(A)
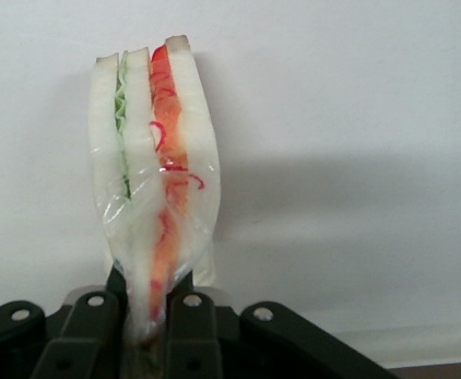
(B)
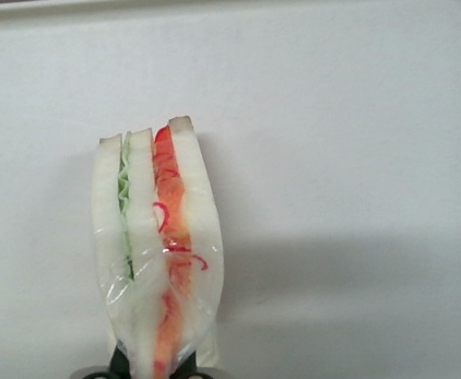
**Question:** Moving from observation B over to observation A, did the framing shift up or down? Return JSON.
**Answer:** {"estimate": "down"}

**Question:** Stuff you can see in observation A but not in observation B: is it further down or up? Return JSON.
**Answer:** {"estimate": "down"}

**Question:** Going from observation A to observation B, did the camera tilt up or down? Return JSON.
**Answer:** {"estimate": "up"}

